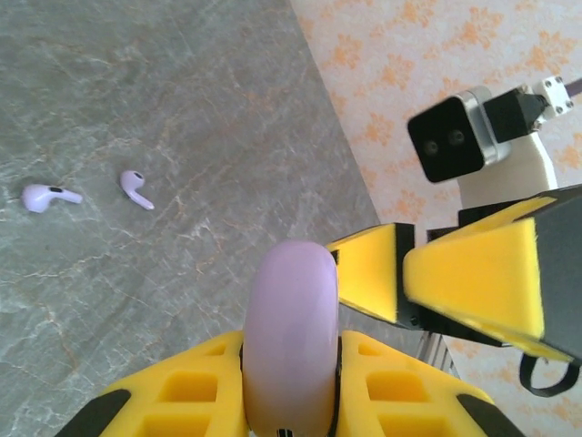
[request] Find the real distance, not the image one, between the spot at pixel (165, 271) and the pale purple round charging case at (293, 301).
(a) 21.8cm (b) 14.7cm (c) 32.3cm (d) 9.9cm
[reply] a
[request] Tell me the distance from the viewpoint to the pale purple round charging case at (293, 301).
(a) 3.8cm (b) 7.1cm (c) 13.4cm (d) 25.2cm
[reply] b
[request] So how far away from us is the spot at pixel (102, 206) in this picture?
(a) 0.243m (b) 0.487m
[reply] a
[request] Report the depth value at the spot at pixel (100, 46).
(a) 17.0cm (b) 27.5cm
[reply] b
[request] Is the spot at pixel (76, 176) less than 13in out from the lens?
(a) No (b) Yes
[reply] b
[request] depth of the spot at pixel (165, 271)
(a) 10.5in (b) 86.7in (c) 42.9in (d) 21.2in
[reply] a
